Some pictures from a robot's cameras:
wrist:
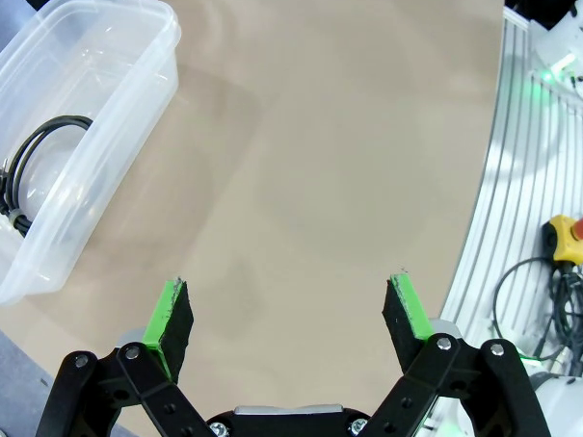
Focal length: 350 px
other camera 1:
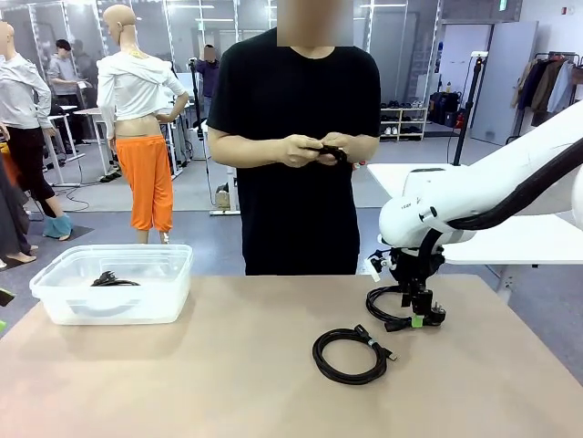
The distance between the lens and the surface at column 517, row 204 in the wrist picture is 55.0 cm.
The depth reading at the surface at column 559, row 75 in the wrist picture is 61.6 cm.
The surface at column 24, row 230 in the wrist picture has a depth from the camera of 30.4 cm.
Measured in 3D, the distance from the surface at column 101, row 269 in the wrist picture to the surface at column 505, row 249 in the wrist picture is 60.5 cm.
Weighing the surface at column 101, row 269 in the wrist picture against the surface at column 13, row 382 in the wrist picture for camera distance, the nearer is the surface at column 101, row 269 in the wrist picture.
